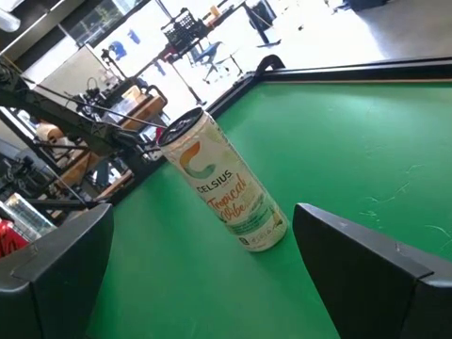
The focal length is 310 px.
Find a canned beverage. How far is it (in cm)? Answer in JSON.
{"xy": [197, 149], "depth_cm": 27.0}
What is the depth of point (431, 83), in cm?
36.0
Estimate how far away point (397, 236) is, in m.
0.25
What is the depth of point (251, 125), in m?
0.61
